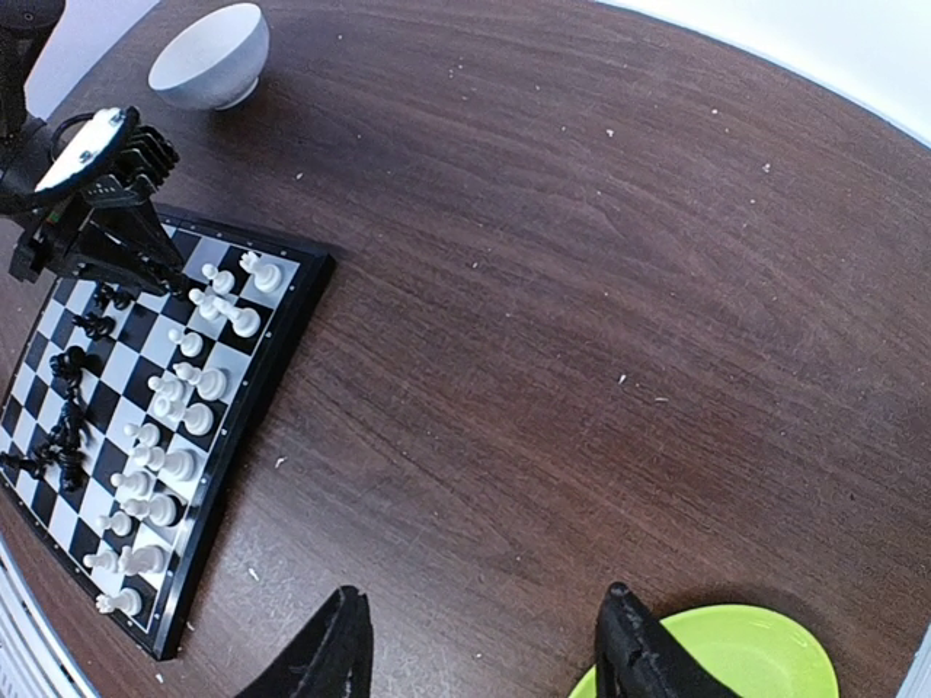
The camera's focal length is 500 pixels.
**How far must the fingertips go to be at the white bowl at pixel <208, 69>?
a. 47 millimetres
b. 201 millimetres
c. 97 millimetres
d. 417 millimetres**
d.

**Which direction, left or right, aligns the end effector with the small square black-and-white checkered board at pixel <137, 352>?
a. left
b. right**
a.

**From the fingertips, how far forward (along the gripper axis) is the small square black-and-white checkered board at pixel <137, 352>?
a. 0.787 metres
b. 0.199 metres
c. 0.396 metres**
b.

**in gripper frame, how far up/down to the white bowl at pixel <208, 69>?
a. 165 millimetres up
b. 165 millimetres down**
a.

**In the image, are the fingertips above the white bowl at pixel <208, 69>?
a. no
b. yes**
a.

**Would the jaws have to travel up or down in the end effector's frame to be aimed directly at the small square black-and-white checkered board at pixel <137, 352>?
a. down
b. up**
a.

